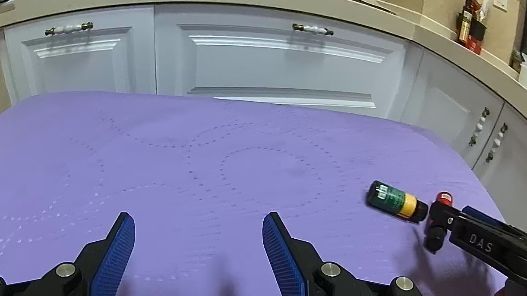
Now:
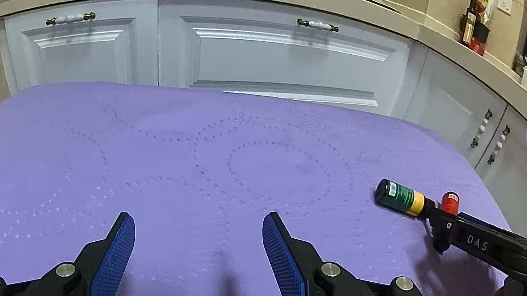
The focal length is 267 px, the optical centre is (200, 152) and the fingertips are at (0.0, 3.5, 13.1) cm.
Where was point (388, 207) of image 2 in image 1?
[379, 209]
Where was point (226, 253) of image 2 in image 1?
[218, 255]
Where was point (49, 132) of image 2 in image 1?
[49, 141]
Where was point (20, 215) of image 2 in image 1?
[22, 221]
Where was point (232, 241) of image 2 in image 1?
[223, 242]
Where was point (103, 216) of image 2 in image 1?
[100, 221]
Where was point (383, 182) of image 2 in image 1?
[375, 184]
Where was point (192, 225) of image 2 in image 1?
[185, 228]
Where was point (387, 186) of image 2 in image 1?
[377, 189]
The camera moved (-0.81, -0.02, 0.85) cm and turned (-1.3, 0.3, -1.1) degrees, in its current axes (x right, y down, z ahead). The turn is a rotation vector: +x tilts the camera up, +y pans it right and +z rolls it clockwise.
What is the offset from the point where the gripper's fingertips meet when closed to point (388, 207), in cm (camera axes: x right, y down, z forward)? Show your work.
Match in image 1: (379, 209)
Lens distortion: too large to triangulate
Depth ≈ 20.9 cm
Right of the camera ≈ 18.3 cm
Down from the camera ≈ 5.4 cm
Offset = (right, down, depth) − fingertips = (18.3, 5.4, 20.9) − (0.0, 3.5, 13.1) = (18.3, 1.9, 7.8) cm
Between the fingers? no
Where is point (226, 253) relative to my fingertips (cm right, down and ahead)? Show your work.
Match in image 1: (218, 255)
Lens distortion: too large to triangulate
Depth ≈ 17.5 cm
Right of the camera ≈ 1.8 cm
Down from the camera ≈ 7.0 cm
Offset = (right, down, depth) − fingertips = (1.8, 7.0, 17.5) − (0.0, 3.5, 13.1) = (1.8, 3.5, 4.4) cm
Between the fingers? no
